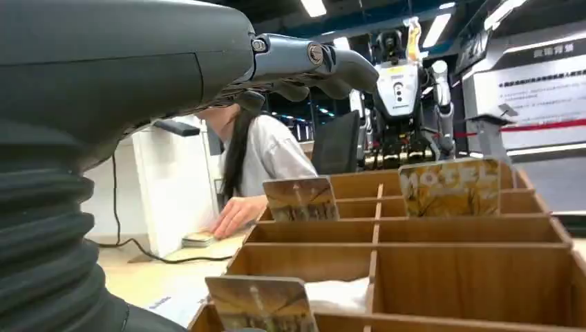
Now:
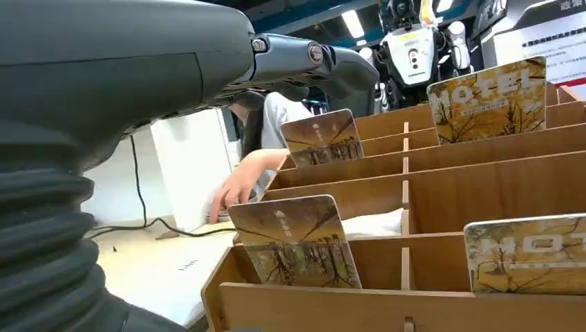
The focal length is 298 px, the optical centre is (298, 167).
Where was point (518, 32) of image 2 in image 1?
[496, 73]
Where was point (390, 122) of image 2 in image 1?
[365, 181]
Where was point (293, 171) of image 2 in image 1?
[271, 225]
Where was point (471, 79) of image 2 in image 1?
[437, 168]
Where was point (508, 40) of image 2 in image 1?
[486, 79]
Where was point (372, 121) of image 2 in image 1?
[348, 180]
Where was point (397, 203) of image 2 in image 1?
[365, 271]
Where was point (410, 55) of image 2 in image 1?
[395, 88]
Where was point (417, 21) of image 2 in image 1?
[403, 57]
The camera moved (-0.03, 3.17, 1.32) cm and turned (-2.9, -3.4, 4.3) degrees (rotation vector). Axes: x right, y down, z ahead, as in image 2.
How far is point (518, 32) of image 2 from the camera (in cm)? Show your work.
Match in image 1: (496, 73)
Lens distortion: small
With the camera's turn undone = (496, 73) rotated by (2.9, 3.4, -4.3) degrees = (518, 35)
Shift in y = 35 - 32 = 3 px, too small to triangulate
Estimated depth ≈ 353.8 cm
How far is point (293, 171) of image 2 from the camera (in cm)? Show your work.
Match in image 1: (271, 225)
Lens distortion: small
With the camera's turn undone = (271, 225) rotated by (2.9, 3.4, -4.3) degrees = (293, 211)
Shift in y = 211 - 171 = 40 px
Pixels from centre = 211 - 167 = 44 px
Depth = (focal length × move down - pixels from centre × move ahead) / shift = (298 × 3.17 - 44 × 1.32) / 40 = (944.66 - 58.08) / 40 = 886.58 / 40 = 22.2 cm
